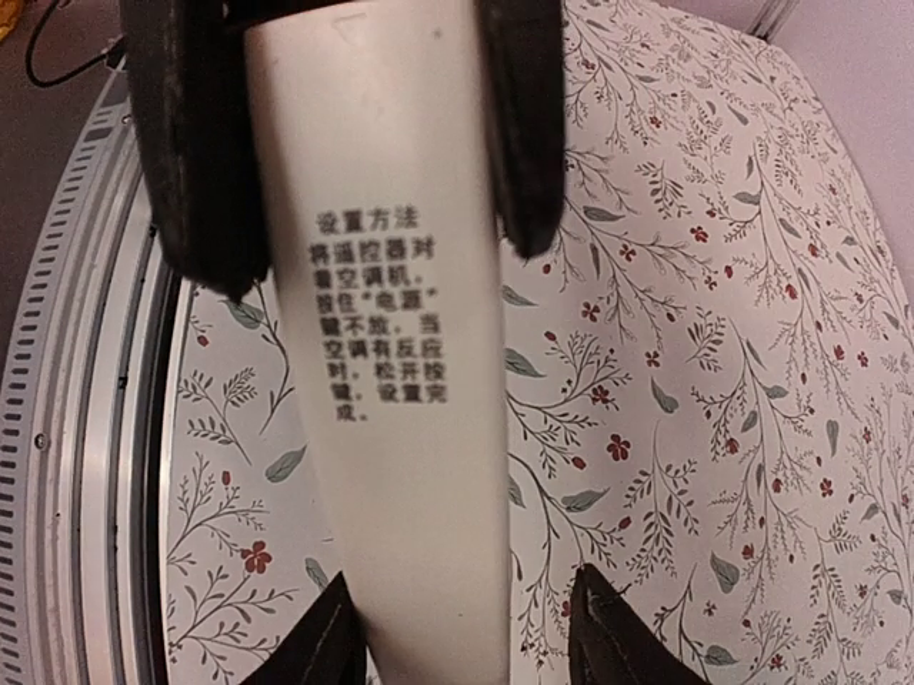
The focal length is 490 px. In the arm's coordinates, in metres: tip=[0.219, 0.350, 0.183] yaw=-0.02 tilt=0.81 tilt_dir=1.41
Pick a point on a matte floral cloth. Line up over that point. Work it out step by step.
Matte floral cloth: at (711, 403)
Where the gripper would land: (465, 588)
Offset right in the picture ≈ 0.203 m
Offset up in the picture ≈ 0.081 m
Picture right, in the arm's axes = (cos(yaw), sin(yaw)) = (cos(-0.02), sin(-0.02)) = (1.000, -0.020)
Picture up, in the arm's axes = (-sin(yaw), cos(yaw)) = (0.020, 1.000)
Move = offset right × picture right + offset up × picture up = 0.203 × (1.000, -0.020) + 0.081 × (0.020, 1.000) = (0.205, 0.077) m
New position = tip + move = (0.219, 0.350) + (0.205, 0.077) = (0.424, 0.427) m
Length of the move = √(0.205² + 0.077²) = 0.219 m
Lined up before the move (within 0.02 m)? 0.219 ≥ 0.02, so no
